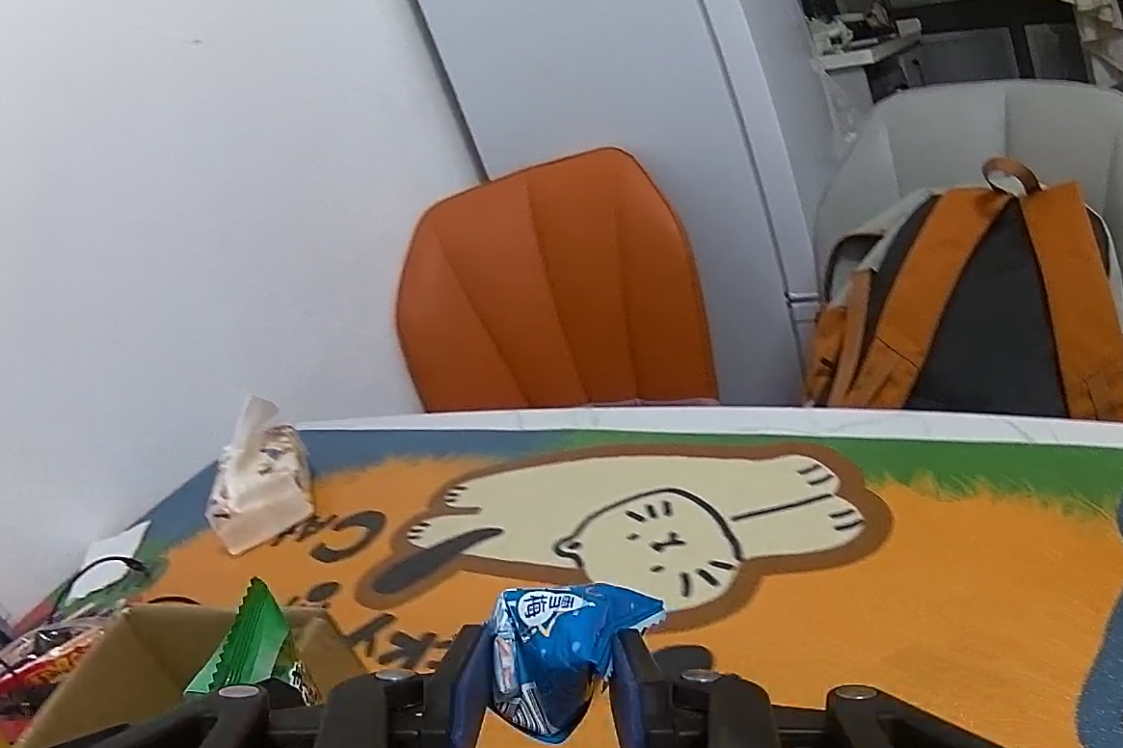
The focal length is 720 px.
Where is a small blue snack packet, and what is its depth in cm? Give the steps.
Position in the image: (555, 637)
Opposite edges: (496, 712), (599, 584)
Span in pixels = sqrt((599 - 496)**2 + (712 - 584)**2) = 164 px
True span ~ 3.3 cm
Depth = focal length * true span / span in pixels = 720 * 3.3 / 164 = 14.5 cm
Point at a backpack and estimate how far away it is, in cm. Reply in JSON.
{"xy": [973, 298], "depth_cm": 59.0}
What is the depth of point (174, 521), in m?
0.73
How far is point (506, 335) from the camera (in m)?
1.12
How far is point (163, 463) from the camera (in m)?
0.83
